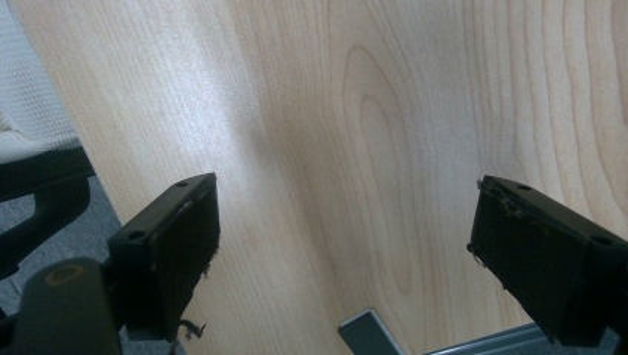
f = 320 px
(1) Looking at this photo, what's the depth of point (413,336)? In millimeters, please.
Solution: 177 mm
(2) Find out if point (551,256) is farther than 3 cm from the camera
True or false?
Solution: true
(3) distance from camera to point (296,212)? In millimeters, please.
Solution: 155 mm
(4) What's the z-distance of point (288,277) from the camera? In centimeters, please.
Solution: 16.3 cm
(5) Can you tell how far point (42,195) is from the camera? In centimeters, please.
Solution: 36.6 cm
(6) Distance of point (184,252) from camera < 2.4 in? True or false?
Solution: false
